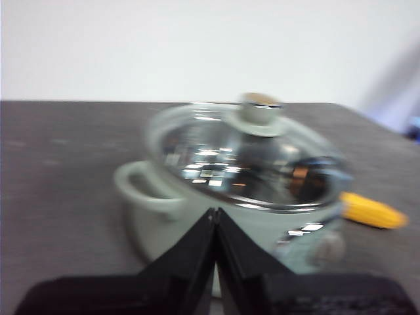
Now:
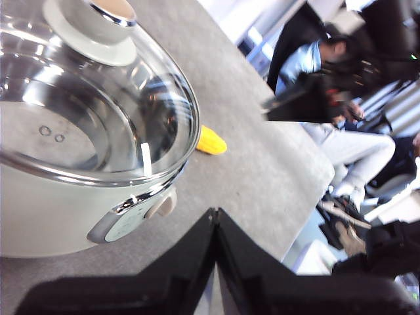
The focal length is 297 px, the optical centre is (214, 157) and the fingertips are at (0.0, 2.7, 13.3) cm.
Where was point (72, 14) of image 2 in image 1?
[244, 114]
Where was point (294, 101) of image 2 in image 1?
out of view
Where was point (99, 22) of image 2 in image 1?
[257, 111]
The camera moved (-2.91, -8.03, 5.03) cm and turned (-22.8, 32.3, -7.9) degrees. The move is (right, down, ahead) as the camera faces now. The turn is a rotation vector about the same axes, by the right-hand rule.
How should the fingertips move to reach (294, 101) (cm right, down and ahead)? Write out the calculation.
In image 1: out of view, so can't triangulate
Depth ≈ 36.1 cm
Right of the camera = (x − centre x) × depth / focal length = (294 − 214) × 36.1 / 297 = 9.7 cm
Down from the camera = (y − centre y) × depth / focal length = (101 − 157) × 36.1 / 297 = -6.8 cm
Offset = (right, down, depth) − fingertips = (9.7, -6.8, 36.1) − (0.0, 2.7, 13.3) = (9.7, -9.5, 22.8) cm
Would the fingertips close on that exact spot? no
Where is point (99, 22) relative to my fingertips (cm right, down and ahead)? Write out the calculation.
In image 1: (257, 111)
Lens distortion: small
With the camera's turn undone = (257, 111) rotated by (22.8, -32.3, 7.9) degrees = (90, -44)
Shift in y = -44 − 22 = -66 px
Pixels from centre = -44 − 157 = -201 px
Depth = (focal length × move down − pixels from centre × move ahead) / shift = (297 × (-8.03) − (-201) × 5.03) / (-66) = (-2384.91 − (-1011.03)) / (-66) = -1373.88 / (-66) = 20.8 cm
Right of the camera = (x − centre x) × depth / focal length = (99 − 214) × 20.8 / 297 = -8.1 cm
Down from the camera = (y − centre y) × depth / focal length = (22 − 157) × 20.8 / 297 = -9.5 cm
Offset = (right, down, depth) − fingertips = (-8.1, -9.5, 20.8) − (0.0, 2.7, 13.3) = (-8.1, -12.2, 7.5) cm
Would the fingertips close on that exact spot? no
